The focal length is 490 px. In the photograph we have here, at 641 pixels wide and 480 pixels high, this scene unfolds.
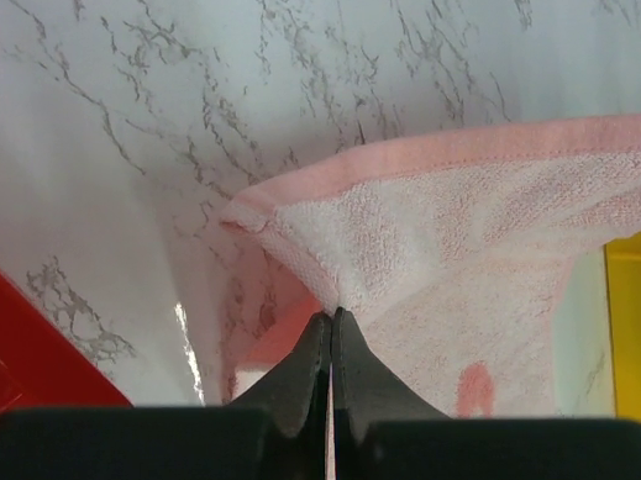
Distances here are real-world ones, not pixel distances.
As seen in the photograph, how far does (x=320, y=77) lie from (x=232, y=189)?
7.1 centimetres

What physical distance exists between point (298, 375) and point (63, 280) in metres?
0.125

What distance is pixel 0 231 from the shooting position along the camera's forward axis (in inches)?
6.62

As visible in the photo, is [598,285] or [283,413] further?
[598,285]

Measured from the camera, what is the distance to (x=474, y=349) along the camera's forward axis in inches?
11.87

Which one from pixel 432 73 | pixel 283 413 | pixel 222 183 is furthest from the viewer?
pixel 432 73

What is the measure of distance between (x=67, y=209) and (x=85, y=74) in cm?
5.0

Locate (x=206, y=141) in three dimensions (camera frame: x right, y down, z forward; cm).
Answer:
(-4.8, -4.1, 20.7)

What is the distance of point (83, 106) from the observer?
0.595ft

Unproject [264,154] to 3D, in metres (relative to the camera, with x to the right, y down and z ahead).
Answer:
(-0.025, -0.038, 0.221)

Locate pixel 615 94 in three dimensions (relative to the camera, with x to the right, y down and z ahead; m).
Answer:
(0.238, -0.117, 0.384)

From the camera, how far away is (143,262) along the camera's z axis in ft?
0.635

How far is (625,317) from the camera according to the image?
378 millimetres

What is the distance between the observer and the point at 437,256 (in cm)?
20.7

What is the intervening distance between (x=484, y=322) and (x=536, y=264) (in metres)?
0.058

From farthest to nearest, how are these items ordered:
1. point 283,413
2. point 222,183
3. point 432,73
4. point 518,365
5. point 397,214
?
point 518,365, point 432,73, point 222,183, point 397,214, point 283,413

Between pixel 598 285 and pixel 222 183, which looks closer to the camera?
pixel 222 183

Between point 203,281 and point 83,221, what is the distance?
52 millimetres

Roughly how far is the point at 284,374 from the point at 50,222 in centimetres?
12.6

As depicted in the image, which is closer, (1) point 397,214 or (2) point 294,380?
(2) point 294,380

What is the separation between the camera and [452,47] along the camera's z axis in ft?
0.928

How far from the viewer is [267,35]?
0.722 feet

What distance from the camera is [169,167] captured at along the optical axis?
0.198 metres
